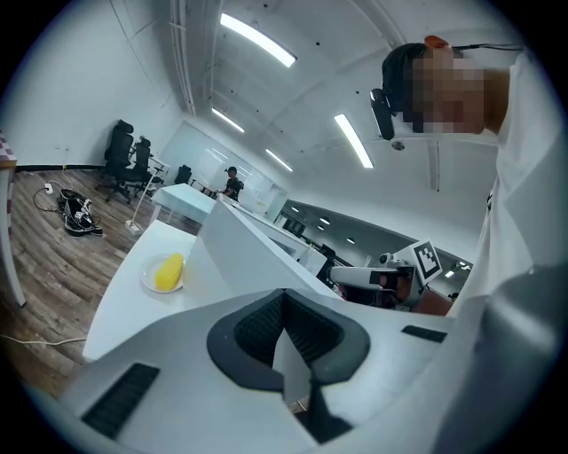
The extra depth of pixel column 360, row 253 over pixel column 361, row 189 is 2.2 ft.
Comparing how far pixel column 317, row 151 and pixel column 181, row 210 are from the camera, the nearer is pixel column 181, row 210.
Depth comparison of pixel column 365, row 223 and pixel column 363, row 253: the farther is pixel column 363, row 253.
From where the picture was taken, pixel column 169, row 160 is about 11.8 ft away.
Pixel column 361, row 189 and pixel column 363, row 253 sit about 7.3 ft from each other.
